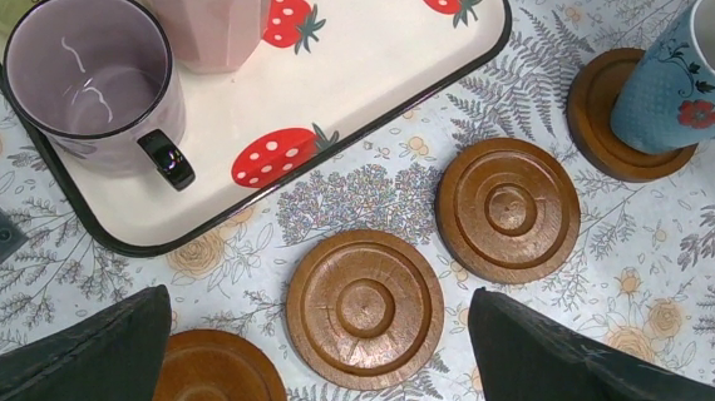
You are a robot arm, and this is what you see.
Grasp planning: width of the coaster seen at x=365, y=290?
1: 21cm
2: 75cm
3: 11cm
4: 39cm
3
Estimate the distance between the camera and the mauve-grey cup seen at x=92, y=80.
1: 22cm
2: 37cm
2
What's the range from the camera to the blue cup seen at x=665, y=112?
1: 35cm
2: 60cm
1
